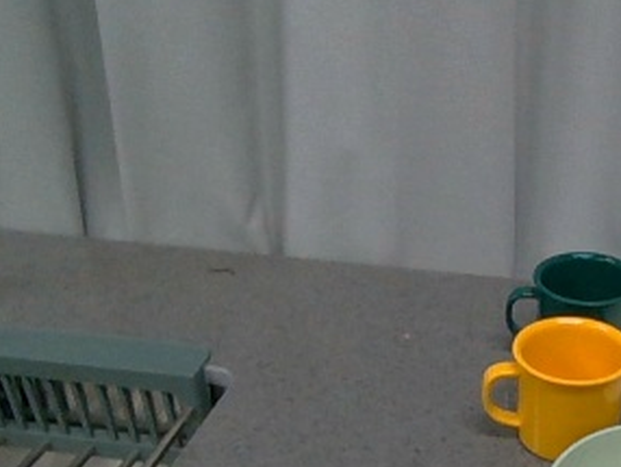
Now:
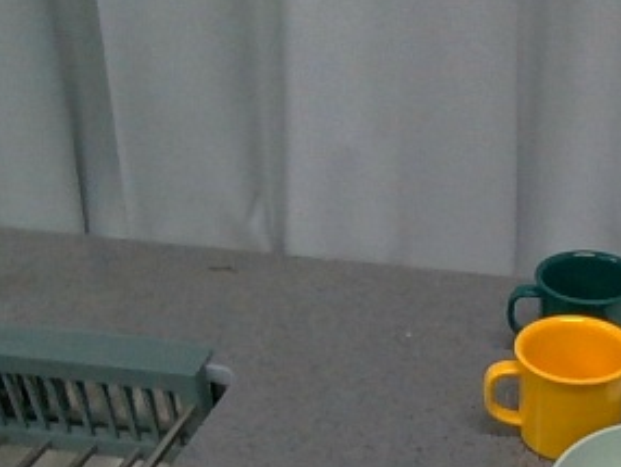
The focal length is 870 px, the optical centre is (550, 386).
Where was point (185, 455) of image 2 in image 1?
[184, 456]
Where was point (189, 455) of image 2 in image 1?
[188, 456]
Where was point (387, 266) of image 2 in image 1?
[386, 267]
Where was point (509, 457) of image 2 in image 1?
[507, 458]
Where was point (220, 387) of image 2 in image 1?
[219, 389]
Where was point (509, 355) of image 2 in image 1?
[507, 356]
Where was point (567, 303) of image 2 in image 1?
[566, 304]
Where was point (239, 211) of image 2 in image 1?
[238, 213]
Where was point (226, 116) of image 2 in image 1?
[225, 118]
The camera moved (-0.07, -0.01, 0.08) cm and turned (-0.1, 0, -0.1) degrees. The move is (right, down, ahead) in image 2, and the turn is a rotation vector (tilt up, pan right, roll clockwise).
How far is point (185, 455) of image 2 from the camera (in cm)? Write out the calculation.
Same point in image 1: (184, 456)
Lens distortion: small
Without the rotation = (184, 456) rotated by (0.1, 0, 0.1) degrees = (184, 454)
Shift in x = 184 - 185 = -1 px, too small to triangulate
Estimated depth ≈ 54.0 cm
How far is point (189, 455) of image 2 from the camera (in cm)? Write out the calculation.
Same point in image 1: (188, 456)
Lens distortion: small
Without the rotation = (188, 456) rotated by (0.1, 0, 0.1) degrees = (188, 454)
Shift in x = 188 - 189 = -1 px, too small to triangulate
Estimated depth ≈ 54.0 cm
